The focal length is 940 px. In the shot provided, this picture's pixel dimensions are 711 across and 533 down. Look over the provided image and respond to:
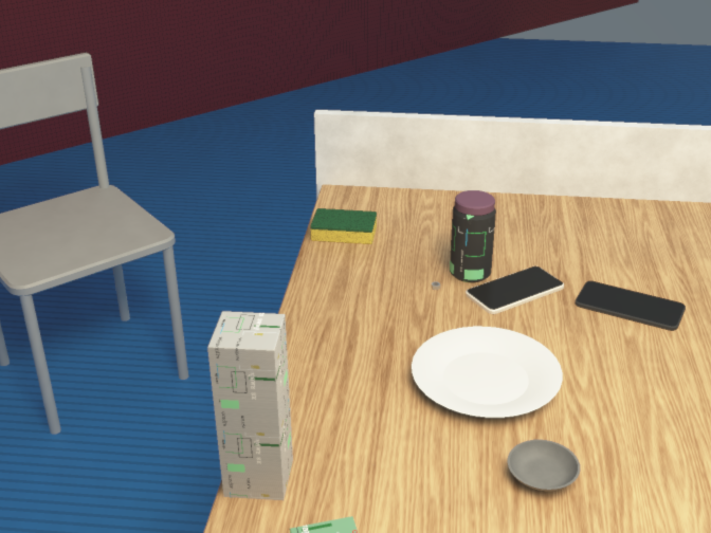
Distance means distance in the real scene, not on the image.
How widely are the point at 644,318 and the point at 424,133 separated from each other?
0.548m

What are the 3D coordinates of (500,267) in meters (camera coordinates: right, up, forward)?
(0.234, -0.001, 1.501)

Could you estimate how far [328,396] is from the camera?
1.222 meters

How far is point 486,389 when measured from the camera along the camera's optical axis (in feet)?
4.014

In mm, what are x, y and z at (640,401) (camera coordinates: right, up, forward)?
(370, -175, 1206)

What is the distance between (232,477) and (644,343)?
0.622 m

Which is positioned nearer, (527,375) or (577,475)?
(577,475)

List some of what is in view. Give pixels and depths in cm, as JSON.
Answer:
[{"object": "plate", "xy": [487, 371], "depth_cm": 125.7}, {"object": "jar", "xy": [472, 236], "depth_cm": 141.1}, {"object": "box", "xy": [252, 404], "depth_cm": 99.3}]

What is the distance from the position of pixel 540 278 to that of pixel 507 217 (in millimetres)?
222

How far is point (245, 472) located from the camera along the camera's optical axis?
104.4 cm

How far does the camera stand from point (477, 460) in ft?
3.655

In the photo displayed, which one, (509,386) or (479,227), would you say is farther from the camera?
(479,227)

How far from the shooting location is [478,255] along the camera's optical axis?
142.9 cm

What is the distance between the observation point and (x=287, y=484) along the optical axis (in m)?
1.081

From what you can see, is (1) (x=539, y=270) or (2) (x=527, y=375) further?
(1) (x=539, y=270)

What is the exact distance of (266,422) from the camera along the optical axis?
100.4 cm

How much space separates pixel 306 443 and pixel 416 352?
0.215 m

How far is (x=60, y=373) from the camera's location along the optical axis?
107.40 inches
